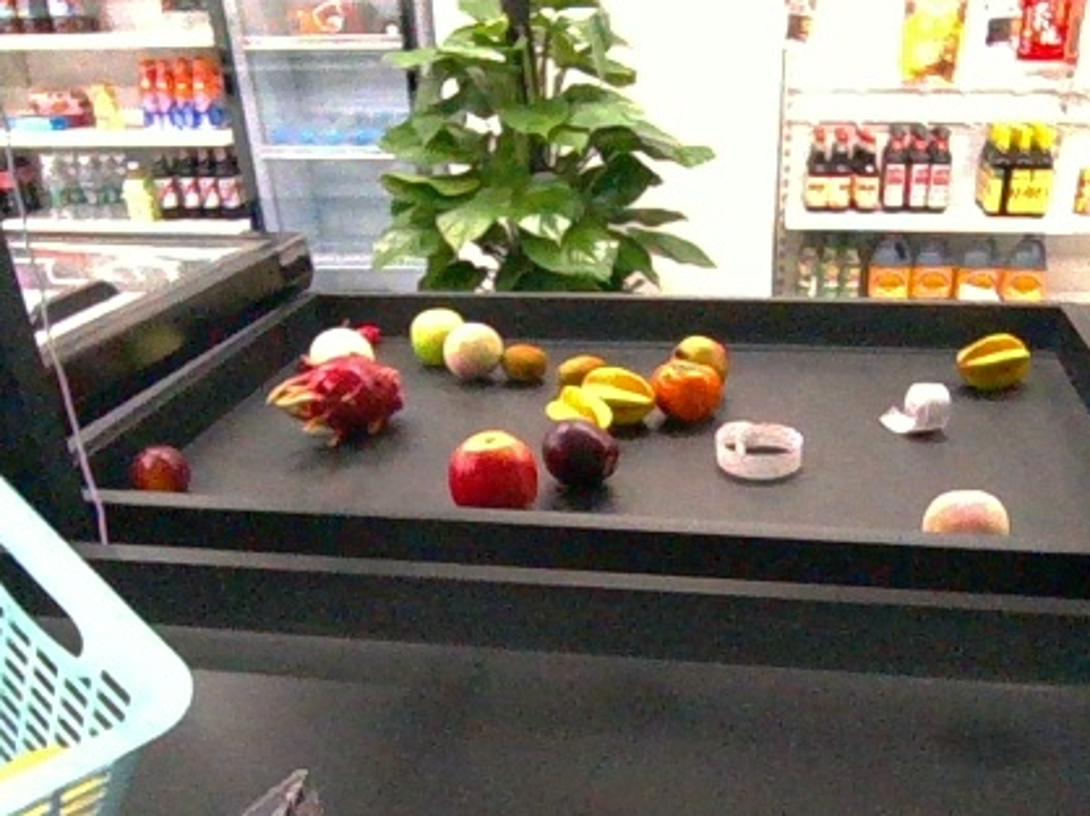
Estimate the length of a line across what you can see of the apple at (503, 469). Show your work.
True size ≈ 8.9 cm
Endpoints: (449, 469), (535, 469)
Size in the image = 535 - 449 = 86 px
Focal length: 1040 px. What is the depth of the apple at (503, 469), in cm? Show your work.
Distance from the camera = focal length × true size / size in the image = 1040 × 8.9 / 86 = 107.6 cm
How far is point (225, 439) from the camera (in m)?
1.286
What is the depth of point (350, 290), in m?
1.629
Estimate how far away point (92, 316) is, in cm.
128.7
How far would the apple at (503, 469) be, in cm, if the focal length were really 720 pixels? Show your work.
Distance from the camera = focal length × true size / size in the image = 720 × 8.9 / 86 = 74.5 cm
